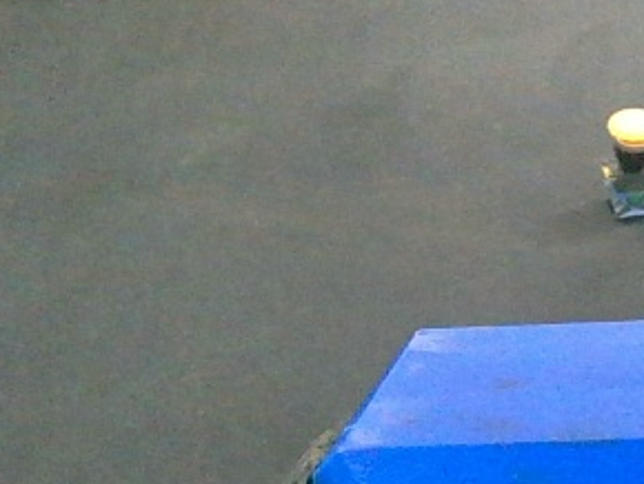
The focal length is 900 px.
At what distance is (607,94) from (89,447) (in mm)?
552

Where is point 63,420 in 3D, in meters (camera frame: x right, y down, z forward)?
(-0.160, 0.114, 0.604)

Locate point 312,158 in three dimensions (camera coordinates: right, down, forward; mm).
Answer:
(-6, -73, 816)

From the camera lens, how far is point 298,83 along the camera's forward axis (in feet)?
3.09

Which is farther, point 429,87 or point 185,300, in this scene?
point 429,87

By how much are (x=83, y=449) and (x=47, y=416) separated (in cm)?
4.4

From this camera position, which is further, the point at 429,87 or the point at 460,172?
the point at 429,87

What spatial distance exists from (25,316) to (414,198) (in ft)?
0.99

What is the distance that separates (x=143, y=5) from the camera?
1.17 meters

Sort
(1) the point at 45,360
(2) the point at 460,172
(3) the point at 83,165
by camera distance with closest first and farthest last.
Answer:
(1) the point at 45,360 < (2) the point at 460,172 < (3) the point at 83,165

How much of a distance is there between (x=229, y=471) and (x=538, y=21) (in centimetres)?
65.5

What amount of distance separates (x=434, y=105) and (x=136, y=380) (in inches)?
15.81

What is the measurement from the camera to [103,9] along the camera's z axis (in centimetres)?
117.8

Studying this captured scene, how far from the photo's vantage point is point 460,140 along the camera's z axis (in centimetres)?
80.1

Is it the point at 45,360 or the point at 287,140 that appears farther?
the point at 287,140

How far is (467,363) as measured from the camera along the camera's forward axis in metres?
0.10

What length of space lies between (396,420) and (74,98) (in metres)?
0.95

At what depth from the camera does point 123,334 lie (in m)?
0.66

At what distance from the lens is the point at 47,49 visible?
1095mm

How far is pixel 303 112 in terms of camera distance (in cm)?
89.0

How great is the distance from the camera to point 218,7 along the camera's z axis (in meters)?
1.13

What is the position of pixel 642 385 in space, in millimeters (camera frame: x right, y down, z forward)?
(32, 14, 85)

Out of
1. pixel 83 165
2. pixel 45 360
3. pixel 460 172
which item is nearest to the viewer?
pixel 45 360
